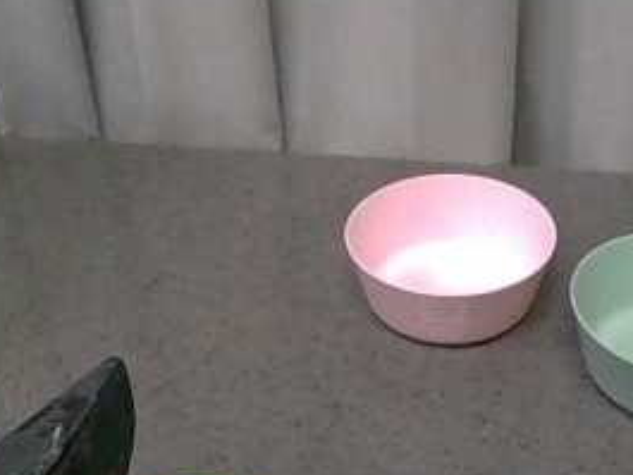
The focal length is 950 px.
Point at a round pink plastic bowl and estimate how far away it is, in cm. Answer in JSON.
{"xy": [450, 249], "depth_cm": 59.2}
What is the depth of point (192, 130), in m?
0.716
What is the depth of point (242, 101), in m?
0.698
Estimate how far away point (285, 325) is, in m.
0.540
